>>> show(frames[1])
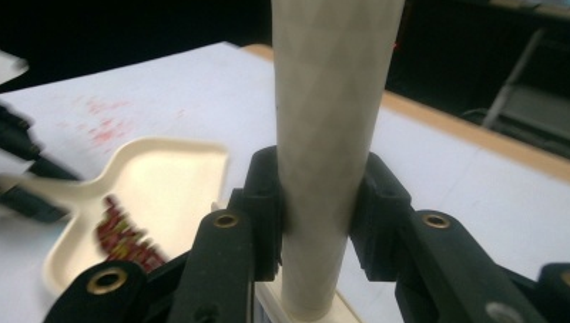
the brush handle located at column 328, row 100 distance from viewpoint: 6.4 centimetres
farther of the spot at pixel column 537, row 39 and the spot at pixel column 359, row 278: The spot at pixel column 537, row 39
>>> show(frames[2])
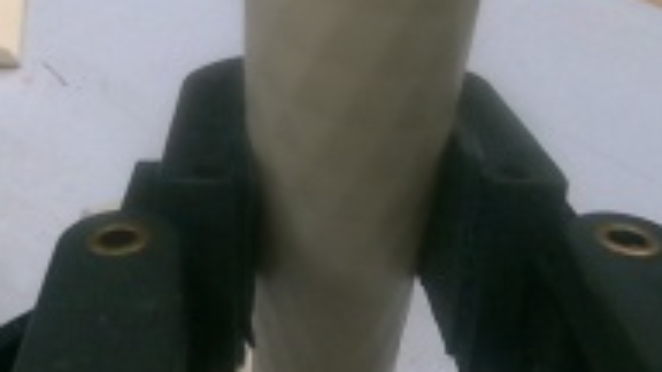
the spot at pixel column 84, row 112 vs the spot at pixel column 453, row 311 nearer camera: The spot at pixel column 453, row 311
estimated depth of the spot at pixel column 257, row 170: 8.7 centimetres
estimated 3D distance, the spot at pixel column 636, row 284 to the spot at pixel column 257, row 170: 4.1 centimetres
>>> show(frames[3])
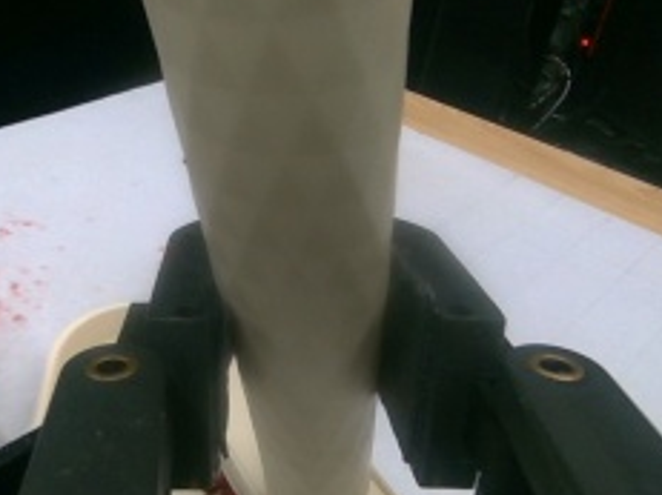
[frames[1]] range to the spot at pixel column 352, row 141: 7.1 centimetres
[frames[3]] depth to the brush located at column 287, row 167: 6.3 centimetres
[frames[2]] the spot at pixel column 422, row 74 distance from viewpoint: 7.4 centimetres
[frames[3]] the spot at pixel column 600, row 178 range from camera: 47.2 centimetres
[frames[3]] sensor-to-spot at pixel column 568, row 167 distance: 48.1 centimetres
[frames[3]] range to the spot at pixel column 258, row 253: 7.2 centimetres
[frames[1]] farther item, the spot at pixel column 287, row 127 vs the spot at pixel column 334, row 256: The spot at pixel column 334, row 256
